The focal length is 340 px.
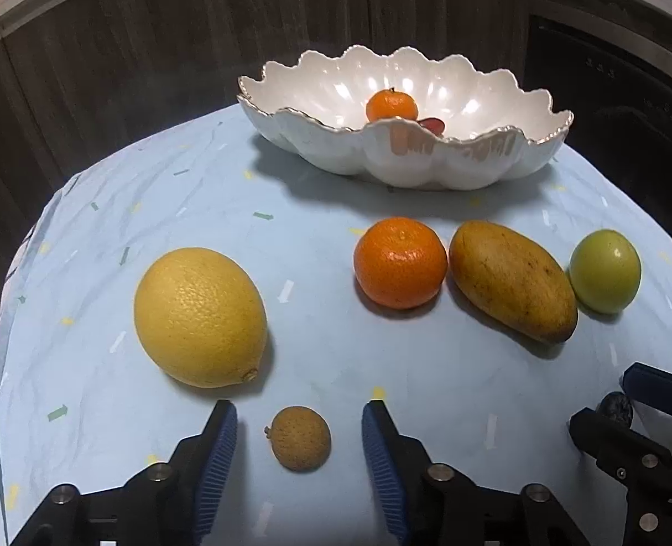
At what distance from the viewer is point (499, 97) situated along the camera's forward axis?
0.299 m

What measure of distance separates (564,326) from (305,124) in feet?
0.548

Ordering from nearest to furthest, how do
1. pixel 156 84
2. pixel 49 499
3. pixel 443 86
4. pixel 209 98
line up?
pixel 49 499, pixel 443 86, pixel 156 84, pixel 209 98

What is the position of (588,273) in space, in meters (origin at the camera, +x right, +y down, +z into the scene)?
(0.138, -0.006, 0.148)

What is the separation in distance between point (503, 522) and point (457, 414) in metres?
0.066

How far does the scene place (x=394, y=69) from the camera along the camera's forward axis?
1.145 ft

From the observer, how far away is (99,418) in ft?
0.390

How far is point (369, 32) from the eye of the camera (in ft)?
1.668

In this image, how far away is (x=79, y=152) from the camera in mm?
425

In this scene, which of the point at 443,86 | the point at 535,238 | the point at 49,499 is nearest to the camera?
the point at 49,499

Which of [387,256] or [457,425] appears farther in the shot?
[387,256]

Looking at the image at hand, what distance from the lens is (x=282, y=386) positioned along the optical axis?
0.444 ft

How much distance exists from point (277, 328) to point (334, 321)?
2.7cm

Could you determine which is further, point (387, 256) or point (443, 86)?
point (443, 86)

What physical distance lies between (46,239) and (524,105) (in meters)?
0.465

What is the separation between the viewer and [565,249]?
0.630 feet

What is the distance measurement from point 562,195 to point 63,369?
37.3cm

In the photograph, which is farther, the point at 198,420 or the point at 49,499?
the point at 198,420

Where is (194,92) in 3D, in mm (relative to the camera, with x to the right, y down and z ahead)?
(-217, -304, 467)

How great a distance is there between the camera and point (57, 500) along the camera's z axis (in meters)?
0.047

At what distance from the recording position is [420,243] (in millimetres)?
152

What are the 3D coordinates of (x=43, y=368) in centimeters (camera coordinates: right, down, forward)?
(-16.6, 4.8, 13.5)
